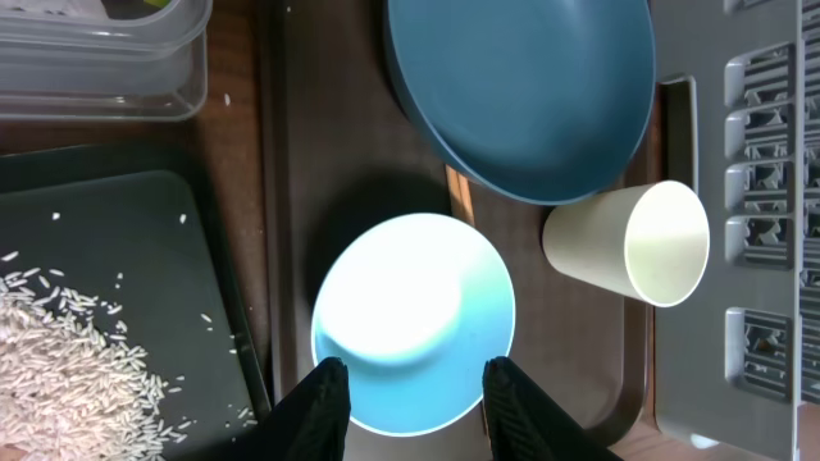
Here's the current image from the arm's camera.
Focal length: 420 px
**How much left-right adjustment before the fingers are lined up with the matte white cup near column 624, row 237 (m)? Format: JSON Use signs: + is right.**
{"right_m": 0.119}

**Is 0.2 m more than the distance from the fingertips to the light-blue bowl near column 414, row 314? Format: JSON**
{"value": true}

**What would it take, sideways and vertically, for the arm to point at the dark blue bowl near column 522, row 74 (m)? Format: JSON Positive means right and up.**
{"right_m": 0.078, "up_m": 0.042}

